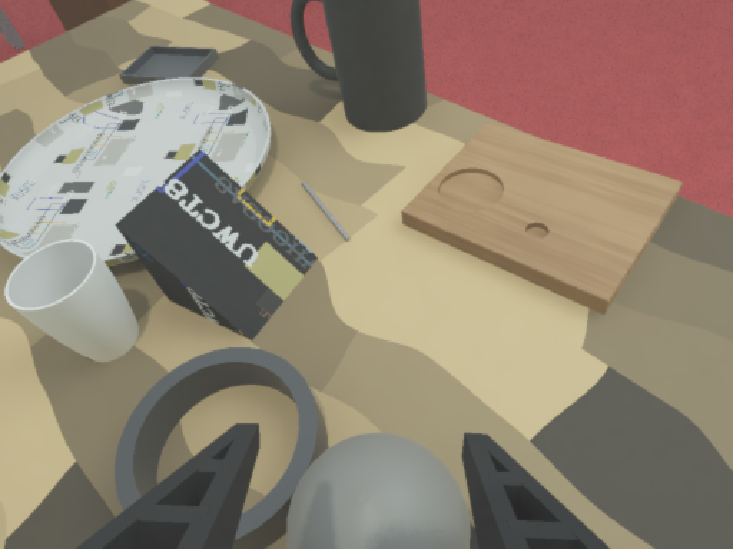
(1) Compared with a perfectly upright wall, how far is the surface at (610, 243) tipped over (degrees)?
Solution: 90°
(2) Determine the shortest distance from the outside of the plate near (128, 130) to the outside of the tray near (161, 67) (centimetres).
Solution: 1.9 centimetres
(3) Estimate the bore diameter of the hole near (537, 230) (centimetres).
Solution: 1.3 centimetres
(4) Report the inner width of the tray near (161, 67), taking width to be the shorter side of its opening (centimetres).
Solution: 5.1 centimetres
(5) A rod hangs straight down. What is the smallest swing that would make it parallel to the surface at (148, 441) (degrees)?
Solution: 0°
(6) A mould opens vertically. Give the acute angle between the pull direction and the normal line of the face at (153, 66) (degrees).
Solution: 1°
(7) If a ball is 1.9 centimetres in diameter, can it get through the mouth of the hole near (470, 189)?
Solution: Yes
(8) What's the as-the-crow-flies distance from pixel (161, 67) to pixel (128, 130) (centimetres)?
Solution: 10.7 centimetres
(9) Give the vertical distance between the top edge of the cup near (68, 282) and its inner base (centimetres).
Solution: 5.9 centimetres
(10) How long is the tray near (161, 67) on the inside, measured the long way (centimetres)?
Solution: 7.4 centimetres
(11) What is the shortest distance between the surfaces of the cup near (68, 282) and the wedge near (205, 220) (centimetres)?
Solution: 1.5 centimetres
